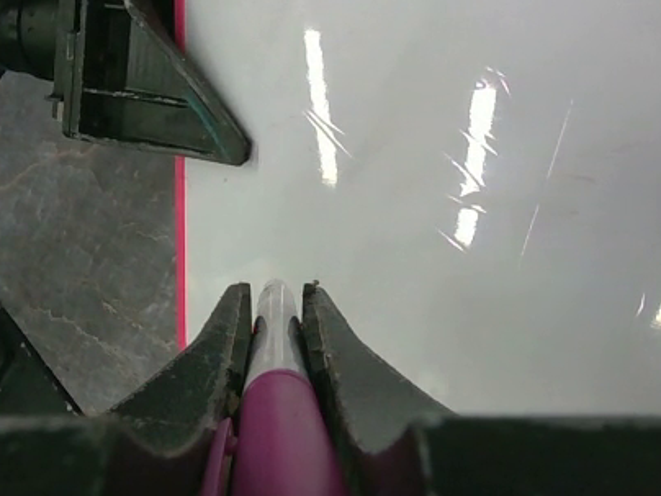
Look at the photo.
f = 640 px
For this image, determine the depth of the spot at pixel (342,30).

about 24.4 centimeters

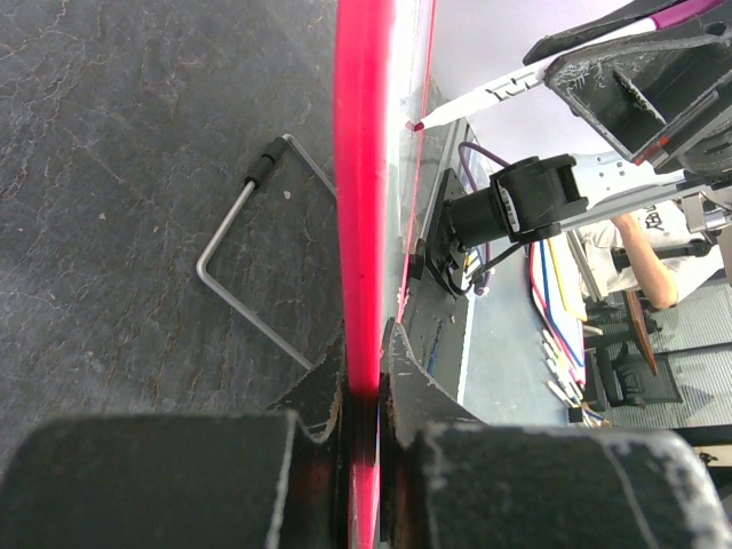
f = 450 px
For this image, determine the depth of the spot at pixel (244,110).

about 30.9 centimeters

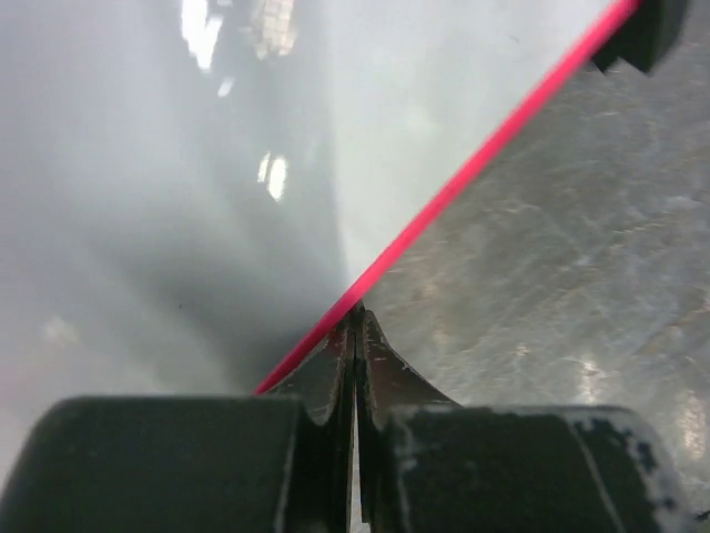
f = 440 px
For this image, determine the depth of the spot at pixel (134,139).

about 12.6 centimeters

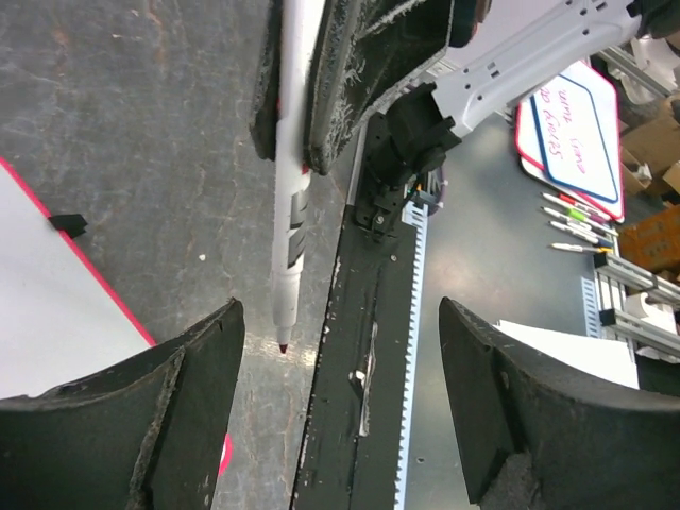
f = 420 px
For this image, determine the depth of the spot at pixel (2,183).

about 34.8 centimeters

